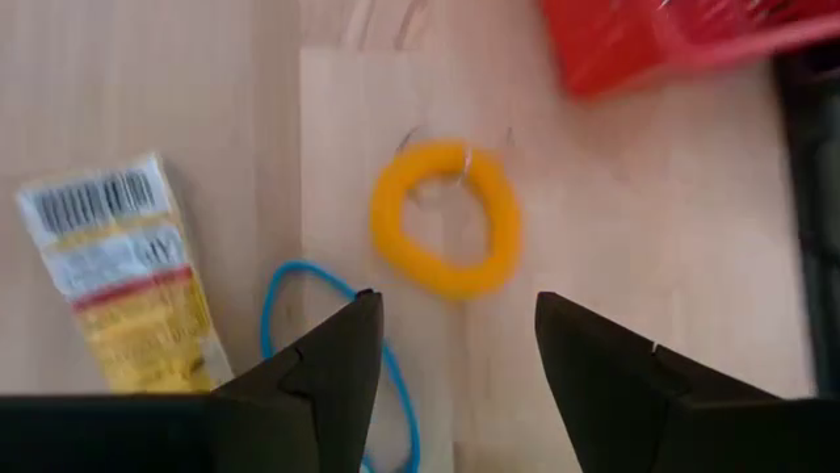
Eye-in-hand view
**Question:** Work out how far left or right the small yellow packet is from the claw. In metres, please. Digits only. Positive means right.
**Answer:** -0.084

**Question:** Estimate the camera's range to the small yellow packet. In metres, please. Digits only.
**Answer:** 0.104

